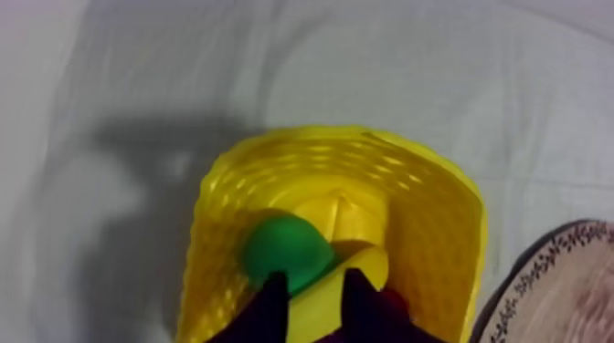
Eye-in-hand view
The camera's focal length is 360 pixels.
What's the extra depth of point 122,317 beyond the basket @ 439,210? Roughly is fine.
Roughly 64 millimeters.
What's the extra depth of point 202,162 beyond point 332,138? Roughly is fine.
Roughly 100 millimeters.
Does point 7,216 sit beyond the 500 millimeters mark from the camera? Return a boolean.
False
What is the distance between the camera and point 493,83? Roughly is fine.
Roughly 338 millimeters.
